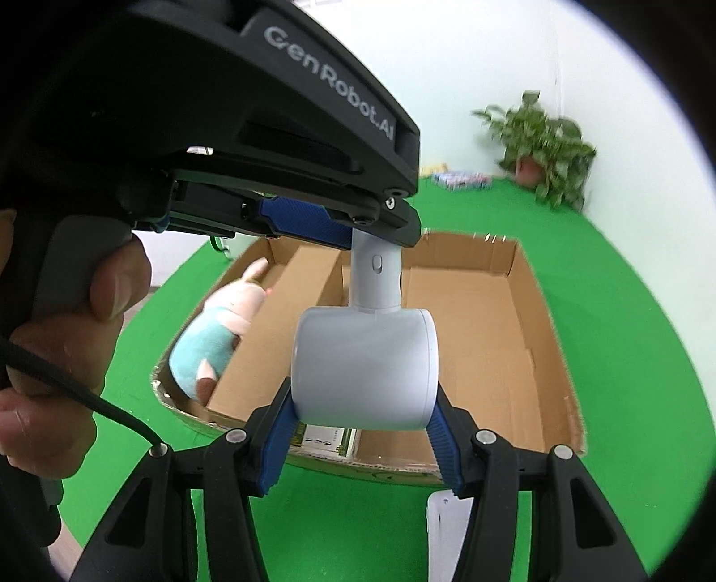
distance camera the surface at (325, 519)
[mm] Leave out the unit.

202

The surface at (155, 431) or the surface at (363, 346), which one's closer?

surface at (363, 346)

The surface at (461, 292) or the surface at (342, 383): which one is farther away from the camera?

surface at (461, 292)

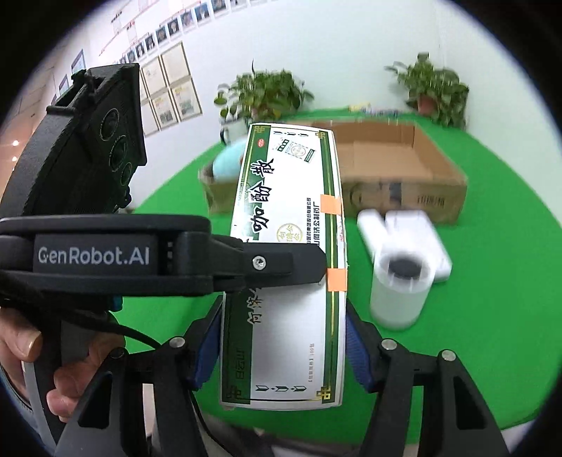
distance camera the surface at (259, 206)
[mm] Leave out the unit.

119

The surface at (412, 359) or the surface at (391, 320), which one's closer?

surface at (412, 359)

The surface at (398, 184) or the surface at (306, 364): which one is farther away from the camera?

surface at (398, 184)

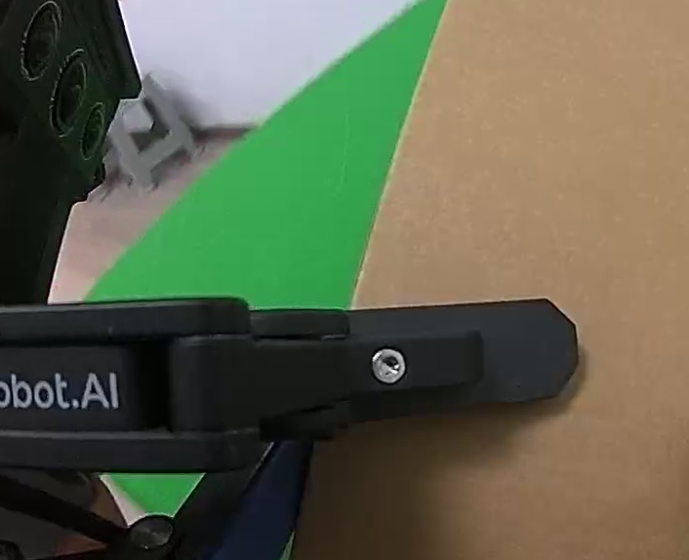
distance camera the surface at (351, 361)
[mm] Leave out the unit.

86

The surface at (216, 222) or the surface at (608, 454), which one's closer?

surface at (608, 454)

The surface at (506, 323) or the surface at (570, 74): which one is farther away from the camera?

surface at (570, 74)

